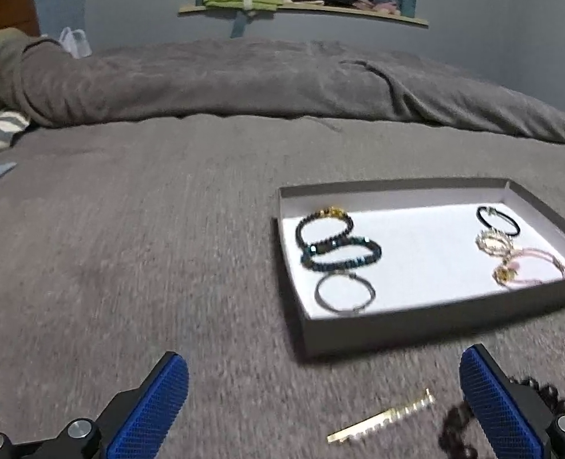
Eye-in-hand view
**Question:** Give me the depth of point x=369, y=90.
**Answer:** The camera is 723 millimeters from point x=369, y=90.

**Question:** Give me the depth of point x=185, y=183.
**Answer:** The camera is 444 millimeters from point x=185, y=183.

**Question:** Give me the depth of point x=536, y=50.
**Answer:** The camera is 1631 millimeters from point x=536, y=50.

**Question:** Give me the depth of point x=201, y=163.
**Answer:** The camera is 504 millimeters from point x=201, y=163.

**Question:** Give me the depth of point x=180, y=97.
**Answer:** The camera is 729 millimeters from point x=180, y=97.

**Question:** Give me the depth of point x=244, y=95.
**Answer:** The camera is 725 millimeters from point x=244, y=95.

